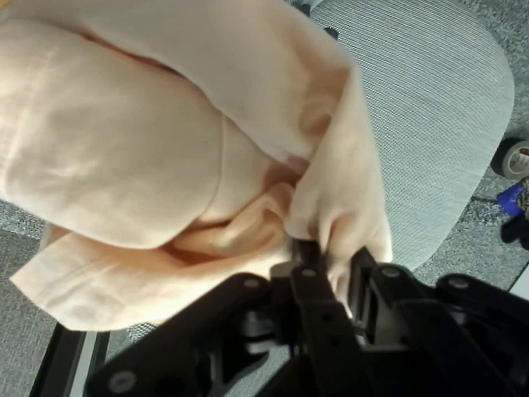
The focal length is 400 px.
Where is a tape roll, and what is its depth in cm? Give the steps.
Position in the image: (517, 158)
Edge pixels: (508, 178), (522, 139)
Span in the image = √((522 − 508)² + (178 − 139)²) = 41 px
Real span ≈ 13.6 cm
Distance = focal length × real span ÷ span in the image = 400 × 13.6 ÷ 41 = 132.7 cm
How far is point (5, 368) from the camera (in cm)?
134.7
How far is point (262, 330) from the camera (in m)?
0.120
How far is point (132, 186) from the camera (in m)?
0.161
